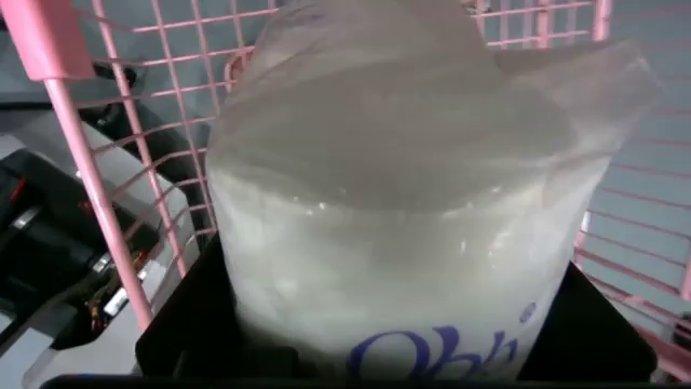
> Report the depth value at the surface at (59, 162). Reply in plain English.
From where the picture was taken, the surface at (59, 162) is about 59.7 cm away.
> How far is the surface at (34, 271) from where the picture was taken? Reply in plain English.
Seen from the camera, the surface at (34, 271) lies at a depth of 66.7 cm.
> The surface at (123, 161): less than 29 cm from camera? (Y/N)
N.
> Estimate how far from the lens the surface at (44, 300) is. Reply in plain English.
In this image, the depth of the surface at (44, 300) is roughly 65.7 cm.
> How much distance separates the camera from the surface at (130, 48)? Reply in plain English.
The distance between the lens and the surface at (130, 48) is 72.0 cm.
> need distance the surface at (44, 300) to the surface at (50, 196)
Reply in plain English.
The distance from the surface at (44, 300) to the surface at (50, 196) is 20.1 cm.
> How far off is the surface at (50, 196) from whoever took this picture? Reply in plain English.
The z-distance from the camera to the surface at (50, 196) is 62.8 cm.
